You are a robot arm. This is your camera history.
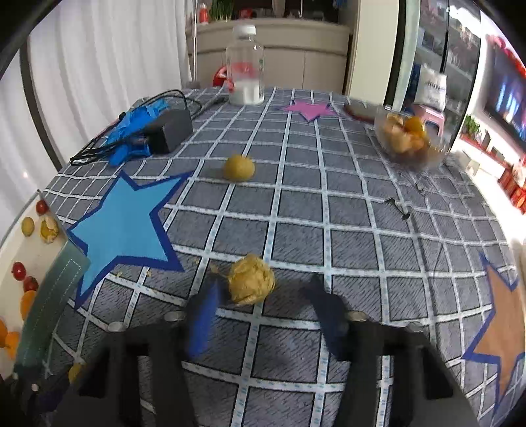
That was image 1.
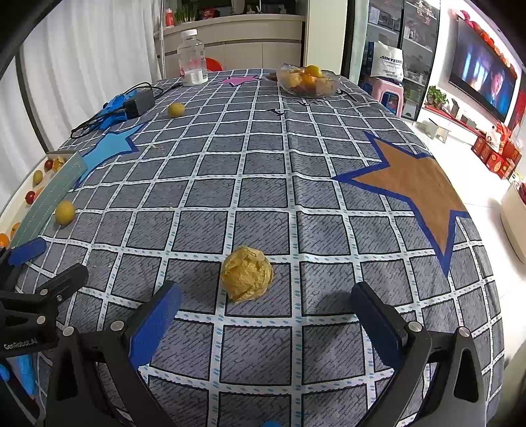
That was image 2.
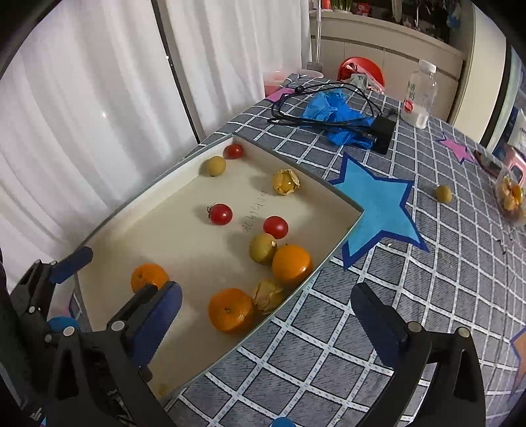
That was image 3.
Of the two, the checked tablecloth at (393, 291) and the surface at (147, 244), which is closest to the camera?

The checked tablecloth at (393, 291)

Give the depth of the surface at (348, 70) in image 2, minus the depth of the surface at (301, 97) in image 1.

69.9 cm

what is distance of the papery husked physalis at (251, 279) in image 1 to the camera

Roughly 10.6 cm

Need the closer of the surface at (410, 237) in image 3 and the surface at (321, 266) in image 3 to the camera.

The surface at (321, 266) in image 3

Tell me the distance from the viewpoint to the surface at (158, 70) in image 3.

Roughly 39.4 cm

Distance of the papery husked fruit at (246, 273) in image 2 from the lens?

Roughly 9.7 cm

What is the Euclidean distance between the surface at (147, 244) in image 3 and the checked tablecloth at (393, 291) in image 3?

Roughly 27.3 cm

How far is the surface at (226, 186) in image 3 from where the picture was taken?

Roughly 25.0 cm

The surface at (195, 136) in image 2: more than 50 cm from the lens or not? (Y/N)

N

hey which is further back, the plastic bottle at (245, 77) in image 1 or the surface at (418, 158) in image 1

The plastic bottle at (245, 77) in image 1

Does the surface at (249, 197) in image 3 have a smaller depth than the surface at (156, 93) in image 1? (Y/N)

Y

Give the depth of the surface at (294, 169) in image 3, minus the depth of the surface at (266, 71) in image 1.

-87.4 cm

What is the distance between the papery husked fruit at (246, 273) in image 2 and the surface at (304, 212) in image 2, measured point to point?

Roughly 7.1 cm

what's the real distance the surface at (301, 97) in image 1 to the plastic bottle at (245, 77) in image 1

Roughly 13.4 cm

